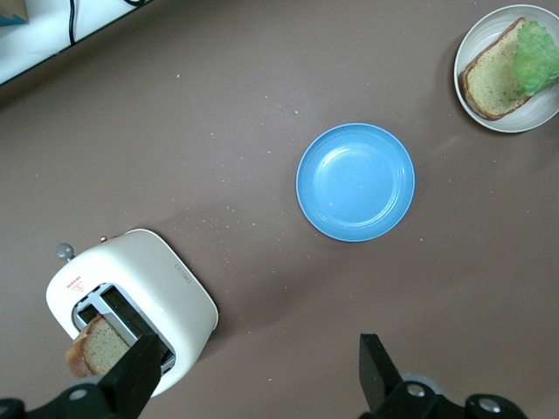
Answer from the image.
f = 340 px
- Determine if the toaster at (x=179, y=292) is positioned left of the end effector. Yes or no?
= yes
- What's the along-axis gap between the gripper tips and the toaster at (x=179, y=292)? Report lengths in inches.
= 13.7
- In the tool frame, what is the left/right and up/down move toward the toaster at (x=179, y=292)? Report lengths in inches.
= left by 5.8, then down by 3.6
